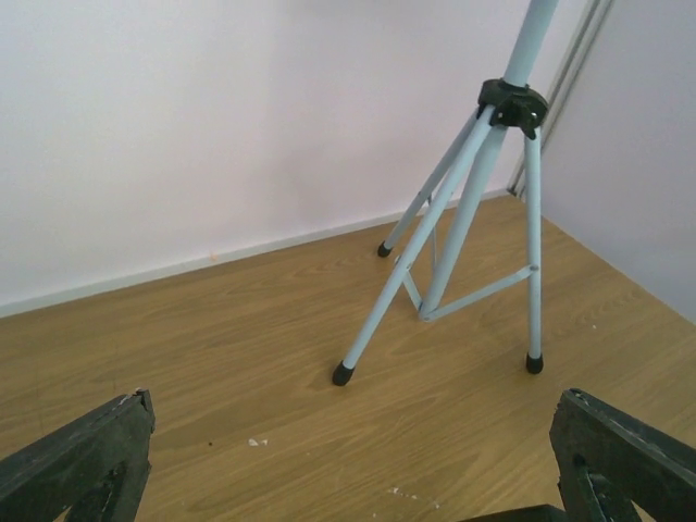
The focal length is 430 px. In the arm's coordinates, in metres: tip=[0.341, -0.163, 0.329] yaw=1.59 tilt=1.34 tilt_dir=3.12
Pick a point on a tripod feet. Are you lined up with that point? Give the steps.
Tripod feet: at (342, 375)
Going straight down, the gripper lands: below the picture
Gap right in the picture ~ 0.034 m
Gap up in the picture ~ 0.227 m
Picture right, in the arm's axes = (cos(yaw), sin(yaw)) = (cos(1.59), sin(1.59)) = (-0.019, 1.000)
Picture up, in the arm's axes = (-sin(yaw), cos(yaw)) = (-1.000, -0.019)
Move = gap right * picture right + gap up * picture up = 0.034 * (-0.019, 1.000) + 0.227 * (-1.000, -0.019) = (-0.228, 0.030) m
Target = tip + move = (0.341, -0.163) + (-0.228, 0.030) = (0.113, -0.133) m
Distance to move = sqrt((-0.228)**2 + 0.030**2) = 0.230 m
Lined up (within 0.02 m)? 0.230 >= 0.02, so no
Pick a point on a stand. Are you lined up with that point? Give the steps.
Stand: at (508, 103)
Going straight down, the gripper lands: below the picture
Gap right in the picture ~ 0.131 m
Gap up in the picture ~ 0.289 m
Picture right, in the arm's axes = (cos(yaw), sin(yaw)) = (cos(1.59), sin(1.59)) = (-0.019, 1.000)
Picture up, in the arm's axes = (-sin(yaw), cos(yaw)) = (-1.000, -0.019)
Move = gap right * picture right + gap up * picture up = 0.131 * (-0.019, 1.000) + 0.289 * (-1.000, -0.019) = (-0.291, 0.126) m
Target = tip + move = (0.341, -0.163) + (-0.291, 0.126) = (0.050, -0.037) m
Distance to move = sqrt((-0.291)**2 + 0.126**2) = 0.317 m
Lined up (within 0.02 m)? 0.317 >= 0.02, so no
